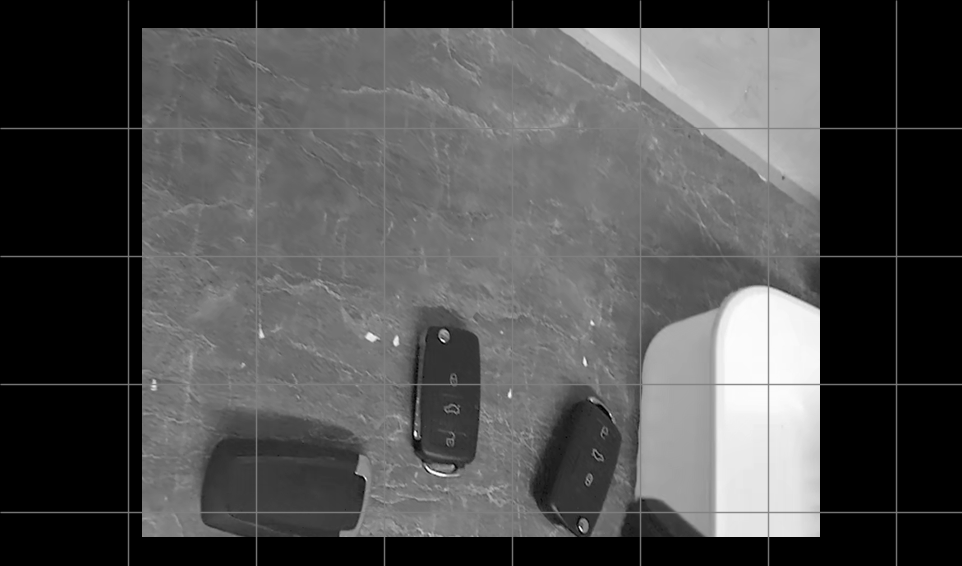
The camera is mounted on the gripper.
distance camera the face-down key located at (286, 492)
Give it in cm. 23.7 cm.
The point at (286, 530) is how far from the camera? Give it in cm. 23.5 cm.
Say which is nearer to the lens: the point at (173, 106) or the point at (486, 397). The point at (173, 106).
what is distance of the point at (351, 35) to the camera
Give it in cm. 33.1 cm.
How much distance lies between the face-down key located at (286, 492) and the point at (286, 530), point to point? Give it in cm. 1.4 cm.
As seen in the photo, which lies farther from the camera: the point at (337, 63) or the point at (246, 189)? The point at (337, 63).
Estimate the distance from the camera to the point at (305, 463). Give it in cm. 24.5 cm.
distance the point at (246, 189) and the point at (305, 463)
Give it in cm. 13.3 cm.
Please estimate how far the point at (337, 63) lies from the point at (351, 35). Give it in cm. 2.3 cm.
